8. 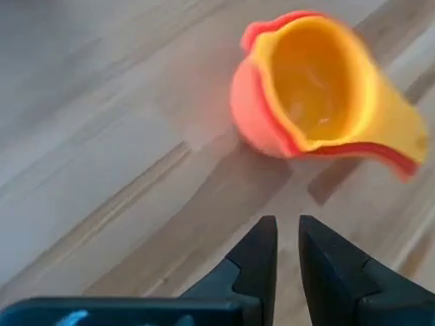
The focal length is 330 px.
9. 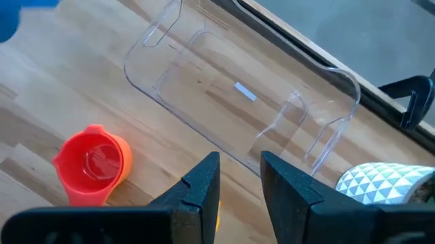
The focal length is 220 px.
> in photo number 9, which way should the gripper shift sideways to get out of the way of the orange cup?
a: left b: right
b: right
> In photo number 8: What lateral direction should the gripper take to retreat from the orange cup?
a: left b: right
a: left
